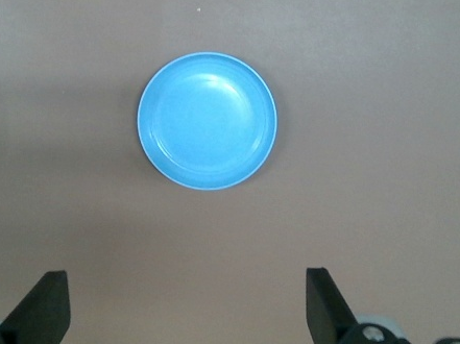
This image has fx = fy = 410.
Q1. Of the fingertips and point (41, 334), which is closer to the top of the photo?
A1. the fingertips

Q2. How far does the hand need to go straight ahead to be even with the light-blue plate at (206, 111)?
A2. 426 mm

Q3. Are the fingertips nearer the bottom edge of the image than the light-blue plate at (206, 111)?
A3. yep

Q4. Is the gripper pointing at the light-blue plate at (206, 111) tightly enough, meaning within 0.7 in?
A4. nope

